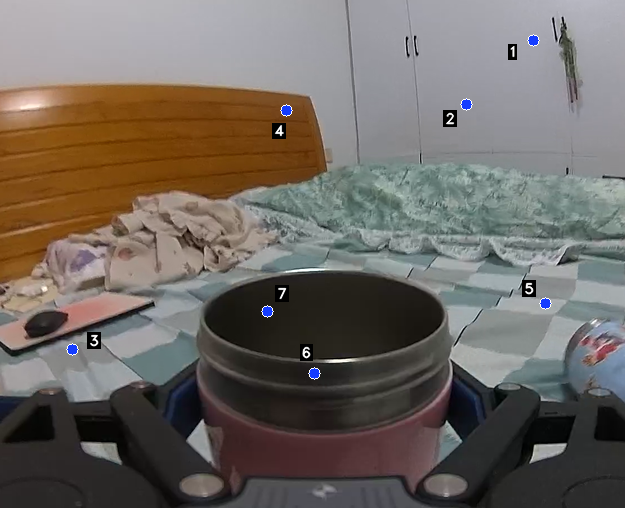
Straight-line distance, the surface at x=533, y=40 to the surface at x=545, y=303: 1814 mm.
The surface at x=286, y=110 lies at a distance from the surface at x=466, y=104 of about 968 mm.
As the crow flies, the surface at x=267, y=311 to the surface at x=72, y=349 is 532 mm.
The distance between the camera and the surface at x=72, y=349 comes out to 536 mm.
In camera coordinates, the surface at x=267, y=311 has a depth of 148 mm.
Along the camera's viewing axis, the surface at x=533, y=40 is 1710 mm out.
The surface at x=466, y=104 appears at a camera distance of 2056 mm.
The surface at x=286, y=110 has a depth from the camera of 2024 mm.
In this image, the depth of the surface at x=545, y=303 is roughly 564 mm.
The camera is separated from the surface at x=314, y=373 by 91 mm.
